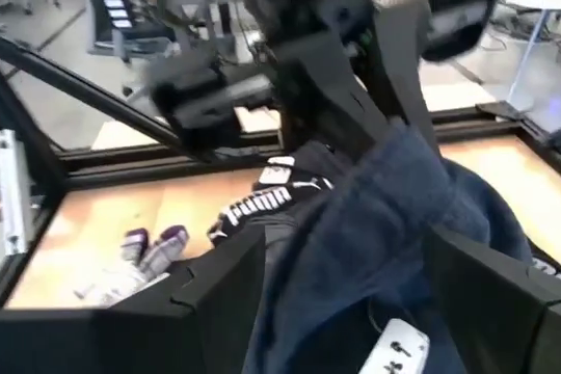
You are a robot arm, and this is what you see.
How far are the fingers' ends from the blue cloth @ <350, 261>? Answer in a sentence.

The straight-line distance between the gripper tips and the blue cloth @ <350, 261> is 0.8 in.

